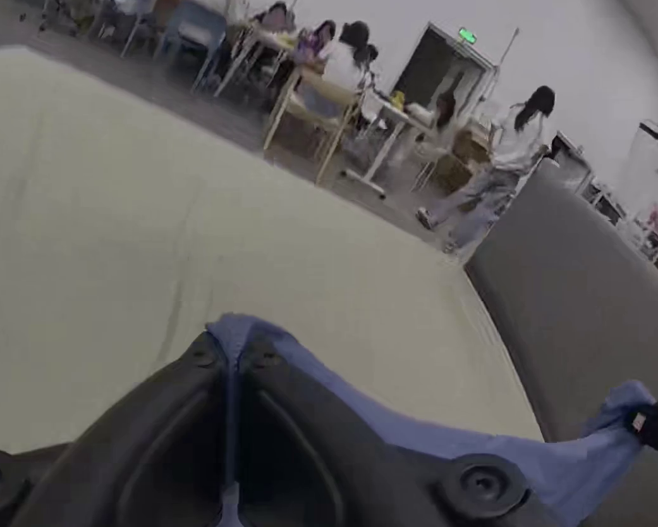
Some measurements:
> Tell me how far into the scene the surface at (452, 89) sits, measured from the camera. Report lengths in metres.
6.117
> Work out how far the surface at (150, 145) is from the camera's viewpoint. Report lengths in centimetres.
83.2
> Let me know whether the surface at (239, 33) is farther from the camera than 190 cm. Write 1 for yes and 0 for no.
1
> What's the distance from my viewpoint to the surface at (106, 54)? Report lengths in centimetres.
238.2
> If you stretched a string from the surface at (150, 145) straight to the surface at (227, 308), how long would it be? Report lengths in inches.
21.2
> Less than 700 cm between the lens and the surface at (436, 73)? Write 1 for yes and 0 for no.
1
